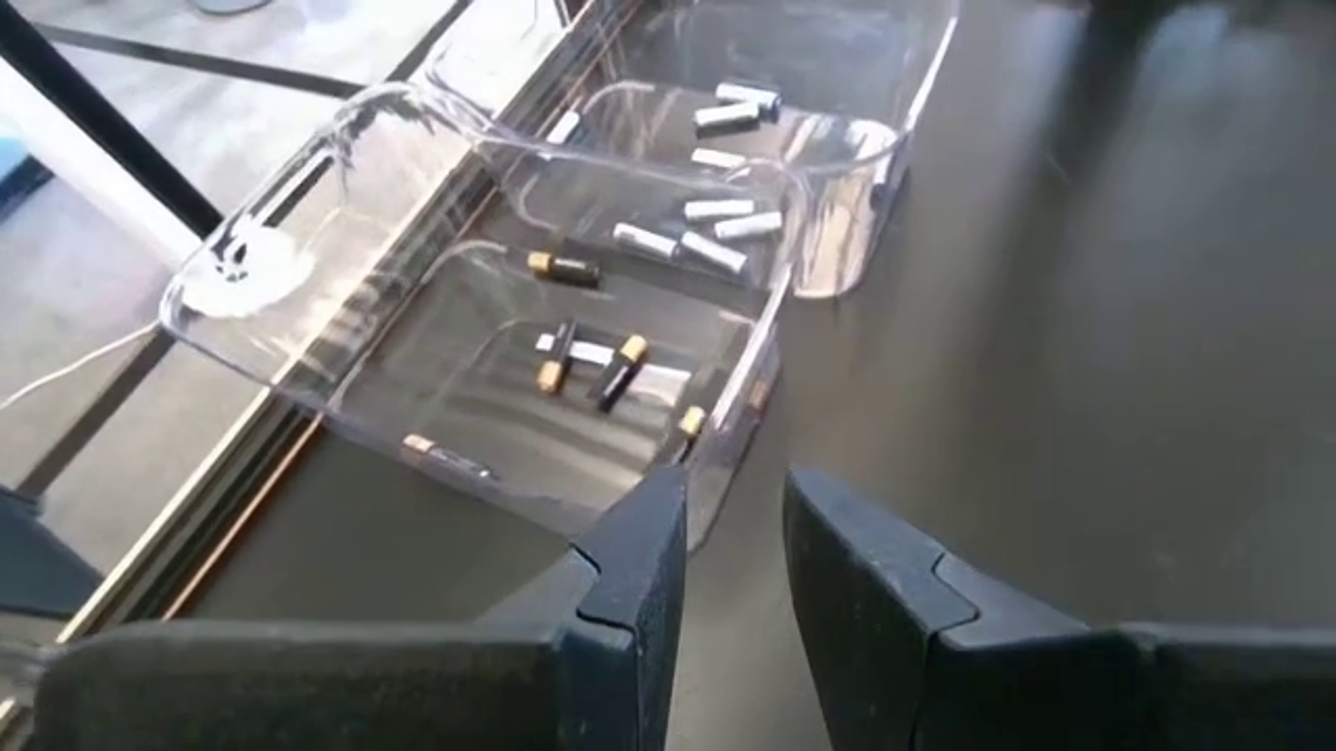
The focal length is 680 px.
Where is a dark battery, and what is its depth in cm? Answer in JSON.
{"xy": [554, 368], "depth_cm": 36.4}
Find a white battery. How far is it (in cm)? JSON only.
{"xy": [698, 243], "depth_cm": 39.2}
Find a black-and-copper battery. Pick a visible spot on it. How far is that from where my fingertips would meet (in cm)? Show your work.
Where the fingertips would meet: pixel (736, 499), depth ≈ 11.0 cm
Black-and-copper battery: pixel (614, 378), depth ≈ 35.9 cm
Forward = object depth - fingertip depth = 35.9 - 11.0 = 24.9 cm
Right of the fingertips ≈ -4.2 cm
Down from the fingertips ≈ -2.1 cm
Straight-line distance = √(forward² + right² + down²) = √(24.9² + (-4.2)² + (-2.1)²) = 25.3 cm
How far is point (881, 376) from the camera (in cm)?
34.4
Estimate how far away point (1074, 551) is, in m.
0.29
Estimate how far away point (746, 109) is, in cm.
44.6
